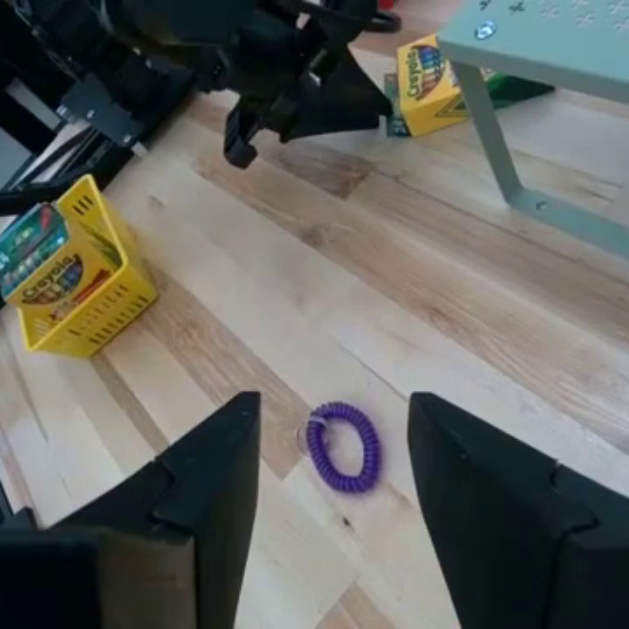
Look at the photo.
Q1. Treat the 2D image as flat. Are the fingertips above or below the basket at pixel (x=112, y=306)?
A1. In the 2D image, the fingertips are below the basket at pixel (x=112, y=306).

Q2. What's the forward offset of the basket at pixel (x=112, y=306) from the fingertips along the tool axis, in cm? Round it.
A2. Along where the gripper points, the separation between its tips and the basket at pixel (x=112, y=306) is 35cm.

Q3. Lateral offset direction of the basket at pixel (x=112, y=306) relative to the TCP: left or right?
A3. With respect to the fingers, the basket at pixel (x=112, y=306) is located on the left.

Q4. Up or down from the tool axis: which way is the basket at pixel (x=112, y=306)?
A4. In gripper coordinates, the vertical direction toward the basket at pixel (x=112, y=306) is down.

